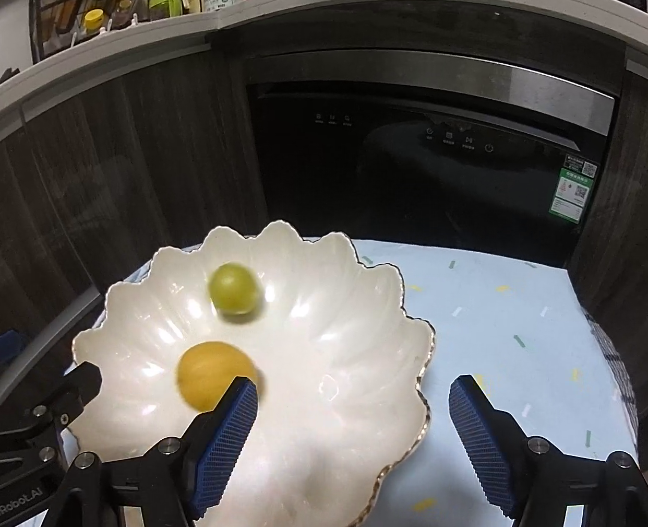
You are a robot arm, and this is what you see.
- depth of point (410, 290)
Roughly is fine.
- 314 mm
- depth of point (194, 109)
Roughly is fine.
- 516 mm
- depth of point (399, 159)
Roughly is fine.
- 443 mm
